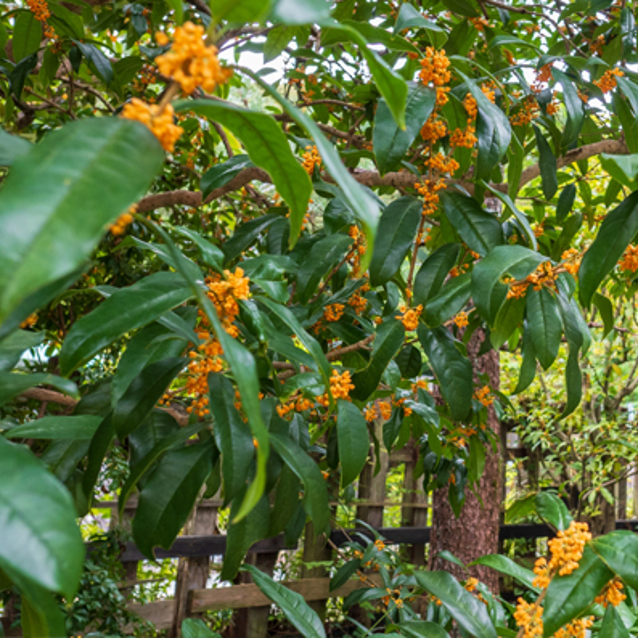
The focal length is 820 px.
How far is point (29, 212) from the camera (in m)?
0.465
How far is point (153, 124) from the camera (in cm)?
52.2
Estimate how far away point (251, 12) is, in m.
0.540
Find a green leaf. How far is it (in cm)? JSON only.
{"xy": [61, 204], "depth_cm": 47.1}
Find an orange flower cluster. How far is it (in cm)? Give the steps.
Position in the image: (209, 343)
Endpoints: (192, 412), (235, 269)
Size in the image = √((235 - 192)² + (412 - 269)²) = 149 px
True size ≈ 12.7 cm
Depth = focal length · true size / size in the image = 820 · 12.7 / 149 = 69.9 cm
